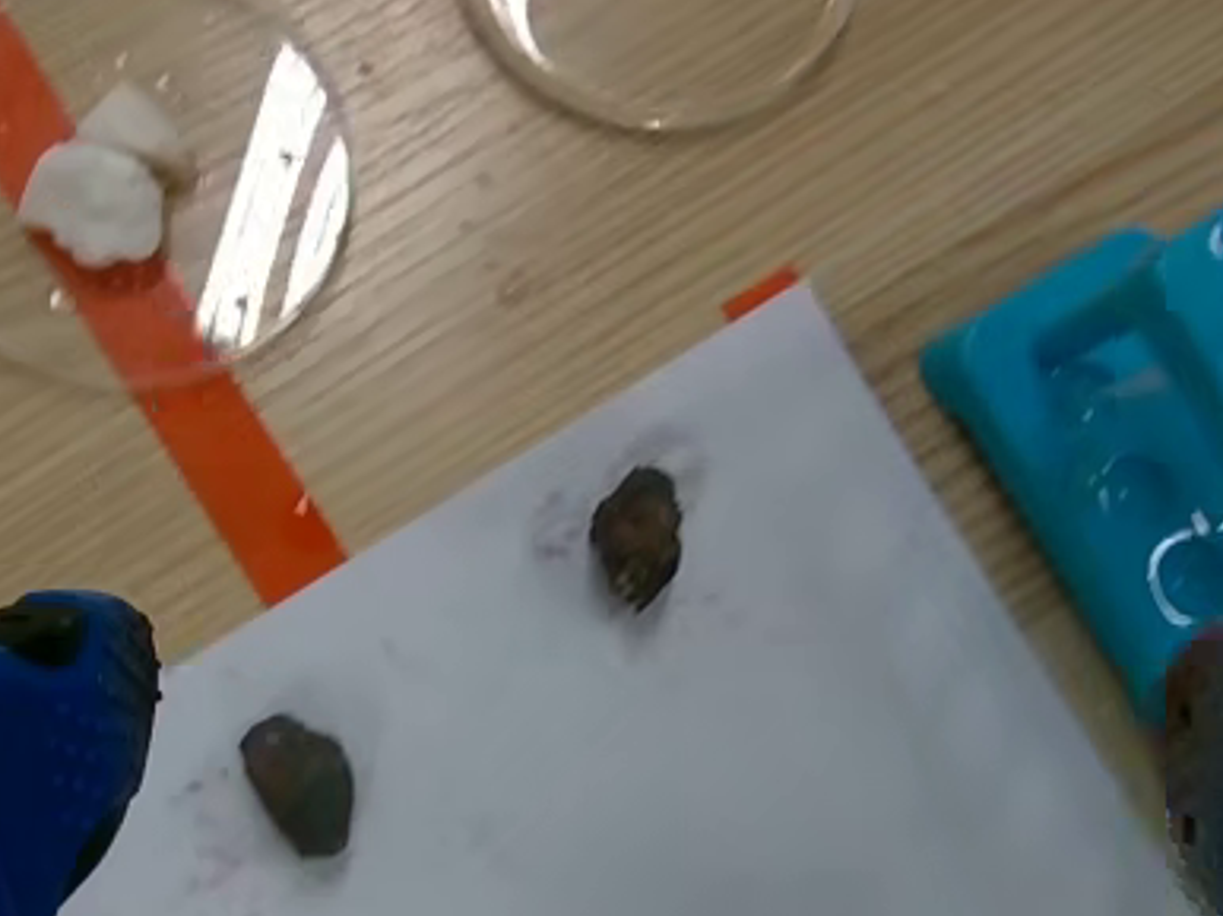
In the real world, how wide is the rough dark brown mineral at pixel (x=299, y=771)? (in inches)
~0.7 inches
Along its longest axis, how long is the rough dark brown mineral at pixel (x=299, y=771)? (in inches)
~1.1 inches
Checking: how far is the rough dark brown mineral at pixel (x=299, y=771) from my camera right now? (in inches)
~9.3 inches
